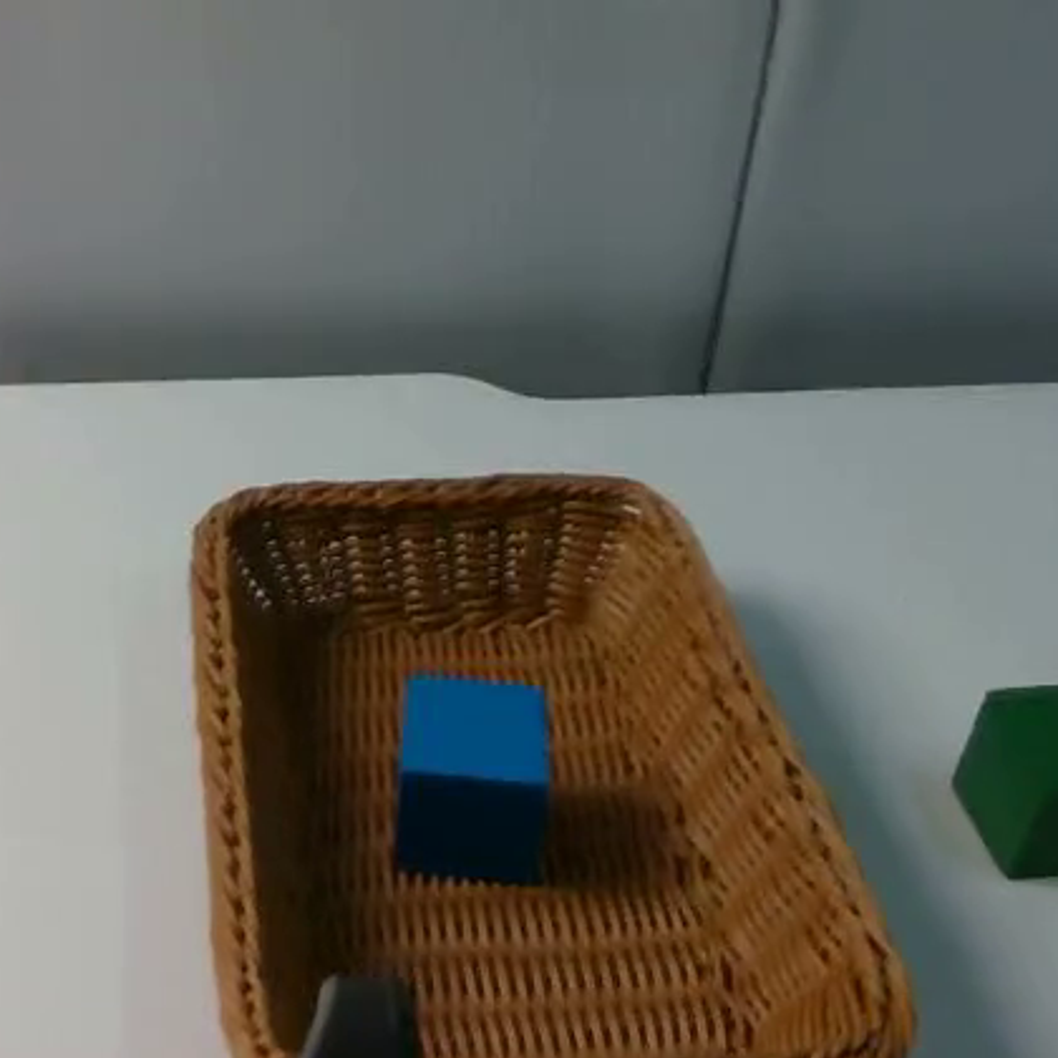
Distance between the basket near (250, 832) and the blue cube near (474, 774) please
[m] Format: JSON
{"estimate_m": 0.077}
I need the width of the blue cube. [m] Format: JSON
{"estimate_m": 0.049}
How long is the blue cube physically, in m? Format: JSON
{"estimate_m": 0.069}
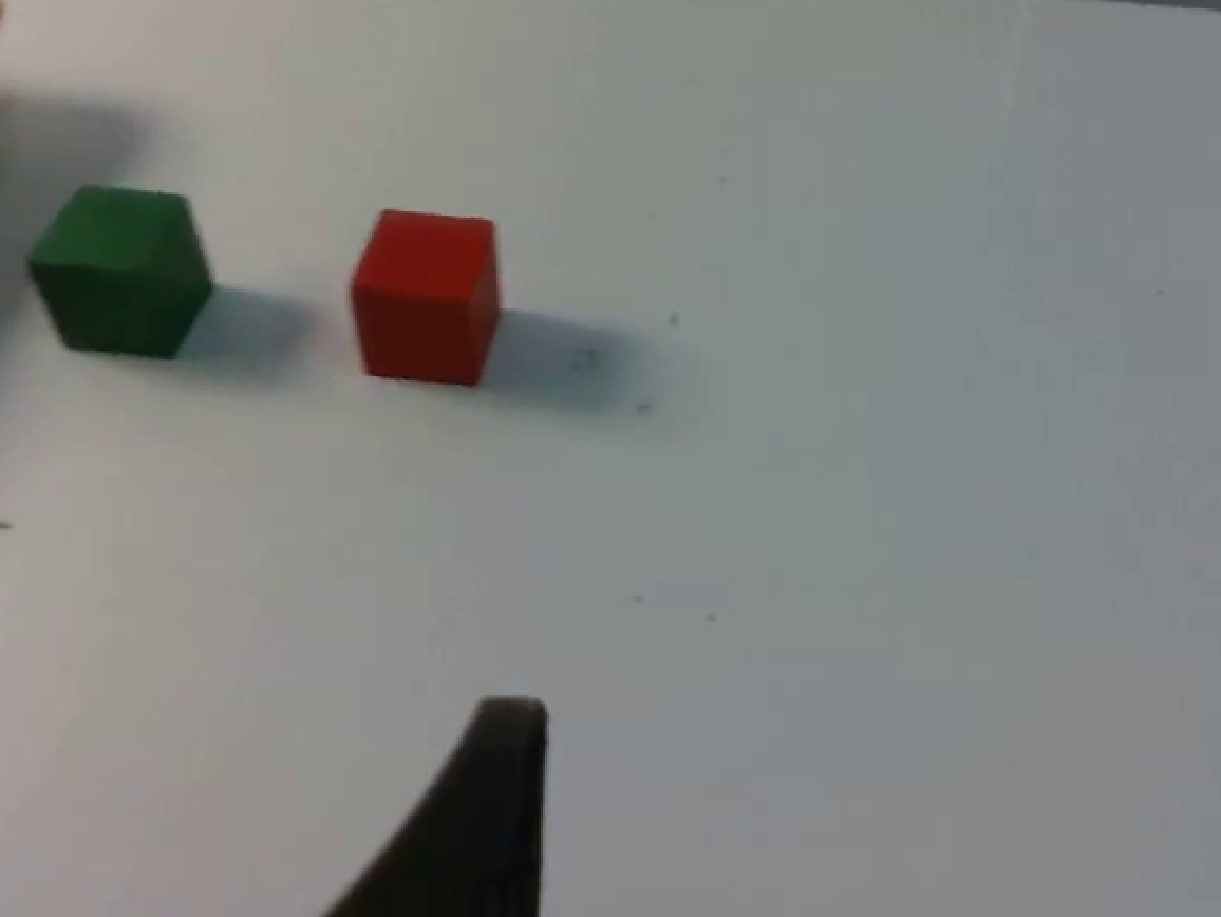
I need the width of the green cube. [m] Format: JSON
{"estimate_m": 0.078}
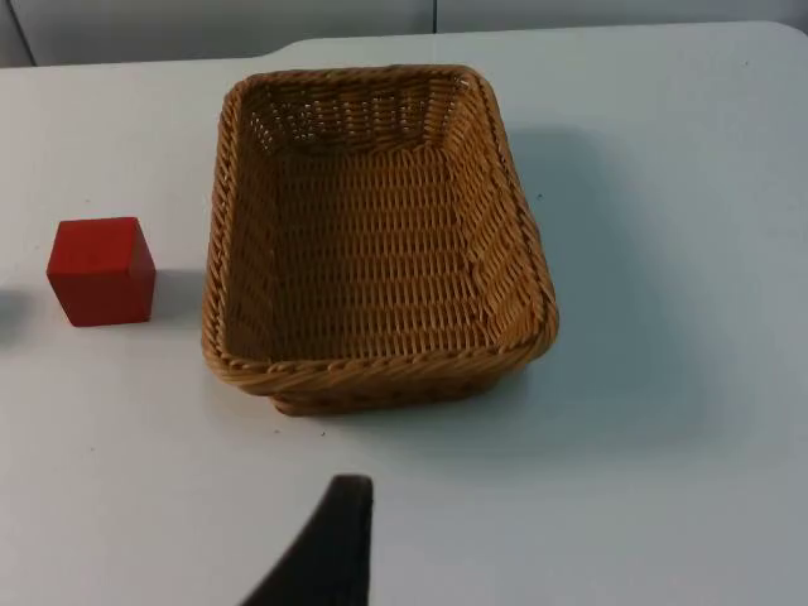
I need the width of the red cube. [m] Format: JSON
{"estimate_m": 0.071}
